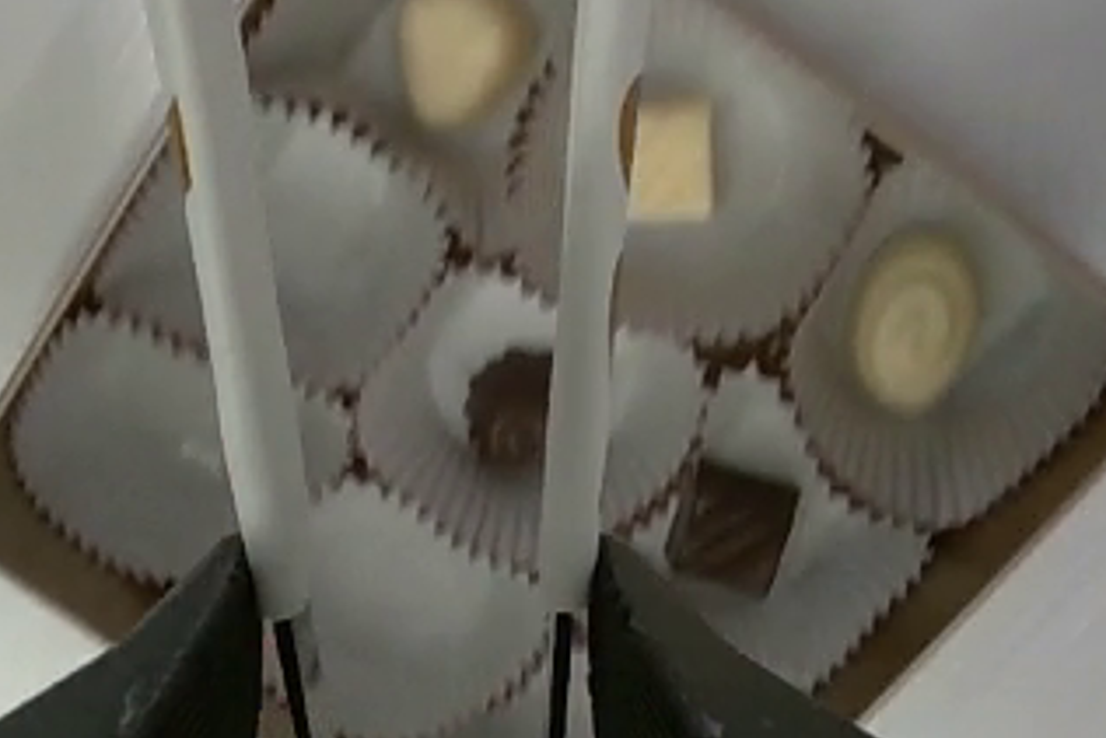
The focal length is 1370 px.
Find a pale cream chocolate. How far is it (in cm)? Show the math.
Location: (915, 320)
Edge pixels: (889, 407), (938, 236)
Size in pixels = sqrt((938 - 889)^2 + (407 - 236)^2) = 178 px
Physical size ≈ 3.8 cm
Distance from the camera = focal length * physical size / size in pixels = 1370 * 3.8 / 178 = 29.2 cm
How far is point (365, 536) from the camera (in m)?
0.31
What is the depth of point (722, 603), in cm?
31.9
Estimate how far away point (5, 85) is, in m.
0.32
